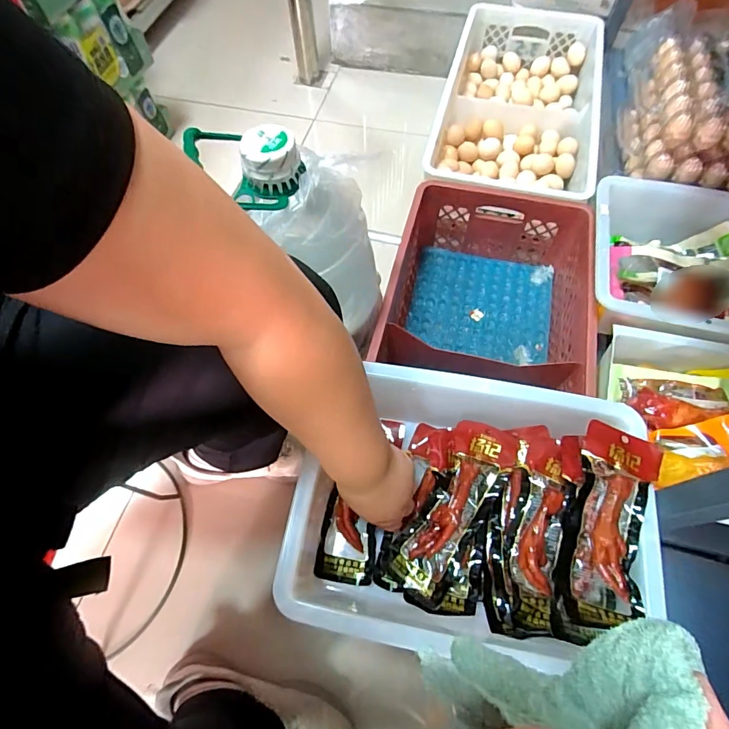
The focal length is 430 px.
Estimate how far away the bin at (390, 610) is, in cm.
48.9
